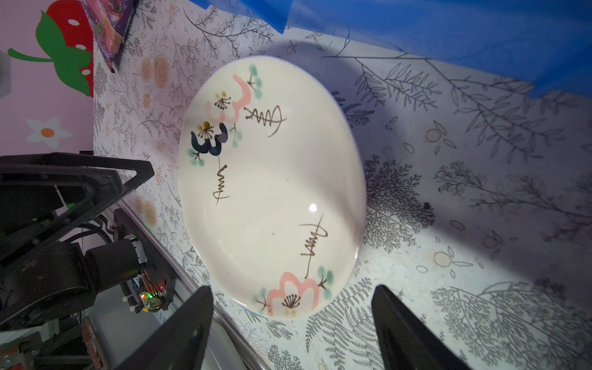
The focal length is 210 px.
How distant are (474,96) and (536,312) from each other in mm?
113

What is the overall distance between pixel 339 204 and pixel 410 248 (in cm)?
5.6

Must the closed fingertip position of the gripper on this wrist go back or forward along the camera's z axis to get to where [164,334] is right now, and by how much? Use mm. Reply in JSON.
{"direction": "back", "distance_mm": 28}

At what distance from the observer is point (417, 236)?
137 millimetres

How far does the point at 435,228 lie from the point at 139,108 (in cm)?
39.7

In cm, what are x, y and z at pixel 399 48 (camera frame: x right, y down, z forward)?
(6.6, -7.6, 12.9)

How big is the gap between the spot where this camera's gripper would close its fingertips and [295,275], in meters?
0.078

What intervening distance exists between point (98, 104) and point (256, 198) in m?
0.436

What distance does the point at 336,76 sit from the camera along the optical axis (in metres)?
0.153

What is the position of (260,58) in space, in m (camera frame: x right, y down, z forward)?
(-0.023, -0.082, 0.148)

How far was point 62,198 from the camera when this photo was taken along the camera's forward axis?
19.4 cm

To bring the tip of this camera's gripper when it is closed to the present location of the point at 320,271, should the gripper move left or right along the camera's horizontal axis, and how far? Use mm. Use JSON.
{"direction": "right", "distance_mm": 22}

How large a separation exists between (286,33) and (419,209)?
16.1cm

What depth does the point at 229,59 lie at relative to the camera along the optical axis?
0.684 ft

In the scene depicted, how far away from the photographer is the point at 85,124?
47.1cm

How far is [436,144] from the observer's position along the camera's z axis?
0.126 meters

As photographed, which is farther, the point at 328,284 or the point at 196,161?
the point at 196,161

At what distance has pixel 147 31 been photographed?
0.283 metres

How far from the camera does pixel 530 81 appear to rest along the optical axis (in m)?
0.103

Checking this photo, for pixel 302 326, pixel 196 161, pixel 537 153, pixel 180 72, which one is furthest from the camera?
pixel 180 72

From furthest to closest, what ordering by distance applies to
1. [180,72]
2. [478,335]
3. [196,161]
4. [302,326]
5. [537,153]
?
[180,72], [196,161], [302,326], [478,335], [537,153]

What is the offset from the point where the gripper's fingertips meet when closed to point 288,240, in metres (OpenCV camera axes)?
(-0.003, -0.003, 0.079)

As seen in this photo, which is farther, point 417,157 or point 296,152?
point 296,152

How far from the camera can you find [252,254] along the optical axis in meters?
0.197

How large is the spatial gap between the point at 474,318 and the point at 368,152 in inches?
4.48

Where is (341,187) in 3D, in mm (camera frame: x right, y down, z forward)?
(31, 4, 135)

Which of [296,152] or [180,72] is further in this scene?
[180,72]
